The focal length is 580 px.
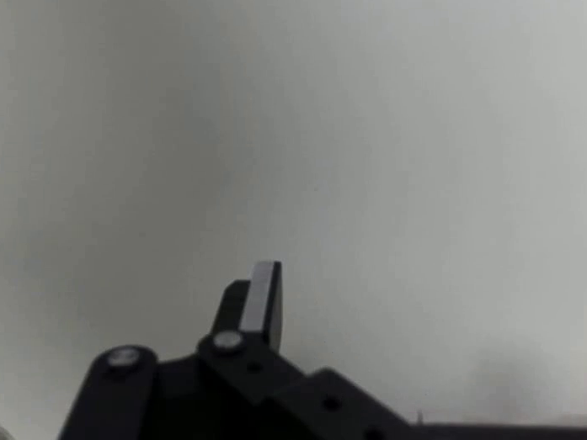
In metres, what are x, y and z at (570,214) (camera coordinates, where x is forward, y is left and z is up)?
(0.262, -0.127, 0.002)

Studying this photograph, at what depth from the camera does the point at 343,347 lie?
32.9 cm

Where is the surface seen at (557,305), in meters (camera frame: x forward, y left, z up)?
(0.287, -0.133, -0.043)

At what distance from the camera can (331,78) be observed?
0.25 m

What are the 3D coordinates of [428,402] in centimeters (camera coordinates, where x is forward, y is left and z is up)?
(33.9, -8.0, -10.9)

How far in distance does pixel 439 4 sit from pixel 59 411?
36.9 centimetres

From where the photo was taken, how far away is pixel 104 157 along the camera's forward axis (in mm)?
297

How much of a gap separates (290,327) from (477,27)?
0.19 meters

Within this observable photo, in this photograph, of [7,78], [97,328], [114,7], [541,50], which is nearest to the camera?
[541,50]

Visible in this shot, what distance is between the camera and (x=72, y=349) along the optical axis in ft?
1.24

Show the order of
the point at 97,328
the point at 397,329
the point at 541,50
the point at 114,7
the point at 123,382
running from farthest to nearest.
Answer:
the point at 97,328
the point at 397,329
the point at 114,7
the point at 541,50
the point at 123,382

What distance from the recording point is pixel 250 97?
0.867ft

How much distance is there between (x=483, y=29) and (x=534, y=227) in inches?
3.77

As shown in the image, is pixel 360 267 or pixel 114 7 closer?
pixel 114 7

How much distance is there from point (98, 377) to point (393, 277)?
211mm

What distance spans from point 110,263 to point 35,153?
2.86 inches

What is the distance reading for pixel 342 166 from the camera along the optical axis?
0.27 m

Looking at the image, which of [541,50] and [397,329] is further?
[397,329]

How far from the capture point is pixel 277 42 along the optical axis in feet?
0.82

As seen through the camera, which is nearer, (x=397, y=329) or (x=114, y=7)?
(x=114, y=7)

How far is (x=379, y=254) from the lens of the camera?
0.29m

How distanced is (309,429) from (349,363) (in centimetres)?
25.8

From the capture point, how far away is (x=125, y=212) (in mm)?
312
